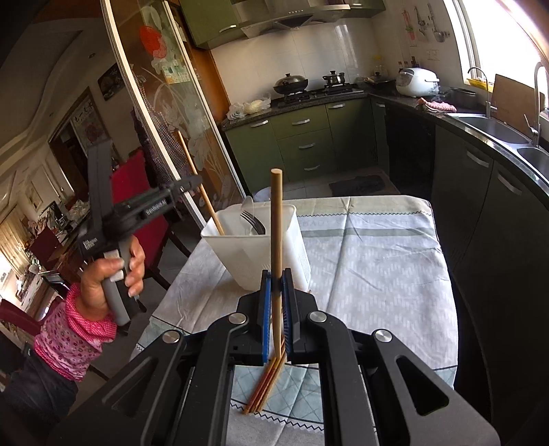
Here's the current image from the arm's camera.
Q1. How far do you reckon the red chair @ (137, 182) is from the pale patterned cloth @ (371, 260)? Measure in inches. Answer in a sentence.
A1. As the crow flies, the red chair @ (137, 182) to the pale patterned cloth @ (371, 260) is 48.2 in.

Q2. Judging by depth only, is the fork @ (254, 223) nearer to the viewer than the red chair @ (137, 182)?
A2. Yes.

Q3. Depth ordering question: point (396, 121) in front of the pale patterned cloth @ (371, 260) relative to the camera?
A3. No.

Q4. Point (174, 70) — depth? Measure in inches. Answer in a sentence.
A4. The estimated depth of point (174, 70) from the camera is 39.3 in.

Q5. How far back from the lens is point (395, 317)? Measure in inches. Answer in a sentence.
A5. From where the picture was taken, point (395, 317) is about 10.6 in away.

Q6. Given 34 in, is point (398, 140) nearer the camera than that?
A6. No.

